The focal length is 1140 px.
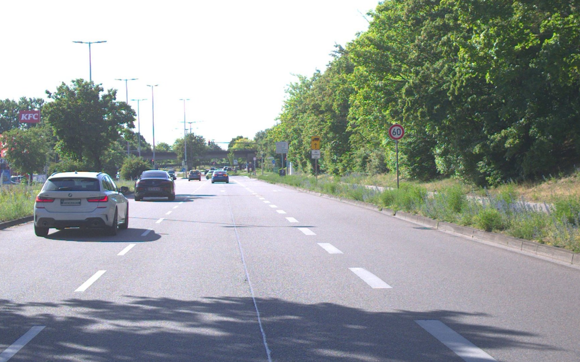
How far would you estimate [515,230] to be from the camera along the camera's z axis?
2322 cm

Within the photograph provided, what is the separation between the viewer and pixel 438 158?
62466 millimetres

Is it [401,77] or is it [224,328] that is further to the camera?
[401,77]

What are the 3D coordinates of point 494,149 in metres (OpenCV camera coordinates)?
(7.94, -1.20, 44.43)

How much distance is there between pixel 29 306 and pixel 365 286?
4.38 meters

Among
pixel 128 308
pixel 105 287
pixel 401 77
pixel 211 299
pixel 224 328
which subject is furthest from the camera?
pixel 401 77

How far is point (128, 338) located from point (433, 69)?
37.2m

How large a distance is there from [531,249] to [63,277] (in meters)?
9.03

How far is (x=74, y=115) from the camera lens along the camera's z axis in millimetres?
65943

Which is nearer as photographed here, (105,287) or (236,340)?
(236,340)

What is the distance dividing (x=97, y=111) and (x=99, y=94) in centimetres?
109

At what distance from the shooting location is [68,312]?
481 inches

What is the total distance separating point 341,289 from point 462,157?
1522 inches

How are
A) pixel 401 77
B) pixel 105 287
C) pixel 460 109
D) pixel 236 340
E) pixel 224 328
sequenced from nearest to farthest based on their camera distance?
1. pixel 236 340
2. pixel 224 328
3. pixel 105 287
4. pixel 460 109
5. pixel 401 77

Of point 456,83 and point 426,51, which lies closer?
point 456,83

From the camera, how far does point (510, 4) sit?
25.1m

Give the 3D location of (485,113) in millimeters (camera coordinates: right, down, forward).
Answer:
(8484, -2922, 49787)

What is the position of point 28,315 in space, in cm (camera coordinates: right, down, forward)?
(-272, 139, 1187)

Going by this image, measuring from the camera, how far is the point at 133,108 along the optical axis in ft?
236

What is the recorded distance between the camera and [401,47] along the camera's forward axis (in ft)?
166

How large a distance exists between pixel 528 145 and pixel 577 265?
24.5m

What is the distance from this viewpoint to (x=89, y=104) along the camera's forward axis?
6616 cm

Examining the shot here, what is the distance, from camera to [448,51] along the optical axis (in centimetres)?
4937
